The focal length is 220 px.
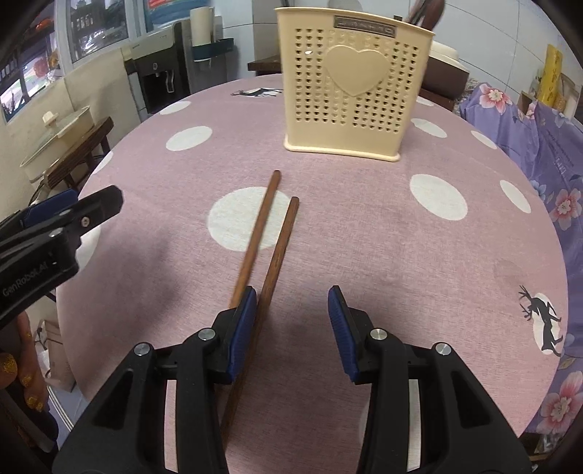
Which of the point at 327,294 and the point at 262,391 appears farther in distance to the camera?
the point at 327,294

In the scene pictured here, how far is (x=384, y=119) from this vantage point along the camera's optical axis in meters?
0.187

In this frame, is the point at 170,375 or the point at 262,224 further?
the point at 262,224

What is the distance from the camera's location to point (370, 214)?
0.174m

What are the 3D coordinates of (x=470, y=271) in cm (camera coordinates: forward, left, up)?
(13.7, -14.4, -2.9)

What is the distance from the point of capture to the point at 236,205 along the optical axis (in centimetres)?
18.0

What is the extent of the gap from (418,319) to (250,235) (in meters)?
0.130

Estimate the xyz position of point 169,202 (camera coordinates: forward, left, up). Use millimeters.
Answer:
(186, 115, 31)

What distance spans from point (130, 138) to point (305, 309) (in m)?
0.404

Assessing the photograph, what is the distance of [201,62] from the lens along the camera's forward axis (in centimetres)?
60.8

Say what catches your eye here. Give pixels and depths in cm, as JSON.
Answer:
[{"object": "cream perforated utensil holder", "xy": [353, 91], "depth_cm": 16.8}, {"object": "pink dotted tablecloth", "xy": [364, 226], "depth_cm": 16.6}]

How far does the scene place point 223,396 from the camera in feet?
0.311

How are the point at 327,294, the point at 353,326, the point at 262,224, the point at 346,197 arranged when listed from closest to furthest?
the point at 353,326 < the point at 327,294 < the point at 262,224 < the point at 346,197

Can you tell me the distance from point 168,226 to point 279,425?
167 mm

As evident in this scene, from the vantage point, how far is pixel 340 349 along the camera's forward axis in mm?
87

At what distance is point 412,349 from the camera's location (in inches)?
2.81

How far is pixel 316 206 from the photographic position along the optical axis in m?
0.179

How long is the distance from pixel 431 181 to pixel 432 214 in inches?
2.16
